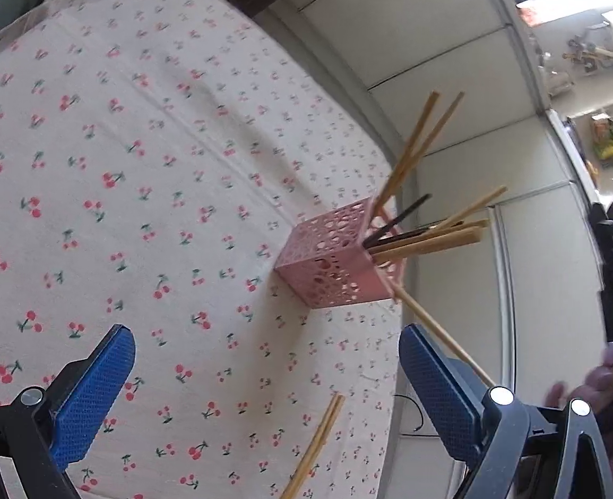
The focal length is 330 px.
Can you tell how far the pink basket near <323, 256> is from the camera?
=> 0.281 metres
Is the loose chopsticks near <296, 485> nearer than 0.6 metres to the camera or not? Yes or no?
=> yes
Estimate the distance between the camera and the spot at pixel <349, 414>.
=> 0.365 metres
Depth-wise, which is further back, the spot at pixel <440, 87> or the spot at pixel <189, 381>?
=> the spot at pixel <440, 87>
Depth estimate for the spot at pixel <162, 309>, please.
=> 0.220 metres
